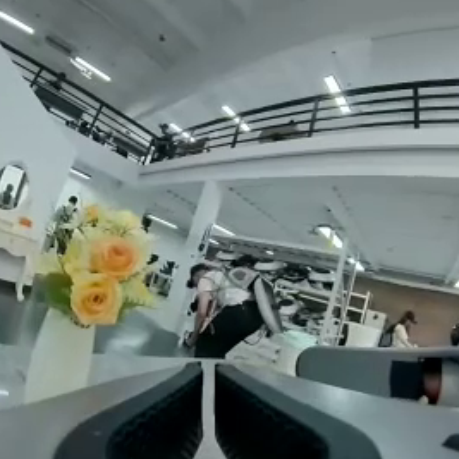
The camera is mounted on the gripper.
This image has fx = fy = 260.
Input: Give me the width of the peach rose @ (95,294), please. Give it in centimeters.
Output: Approx. 3.9 cm.
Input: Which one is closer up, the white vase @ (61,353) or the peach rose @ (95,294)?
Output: The peach rose.
